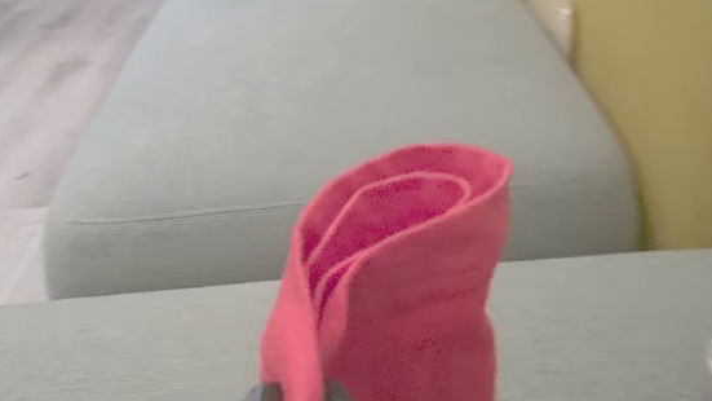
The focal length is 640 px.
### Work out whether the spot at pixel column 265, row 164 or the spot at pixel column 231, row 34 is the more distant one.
the spot at pixel column 231, row 34

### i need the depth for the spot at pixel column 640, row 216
0.621 meters

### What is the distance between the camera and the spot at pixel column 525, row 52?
0.759 meters

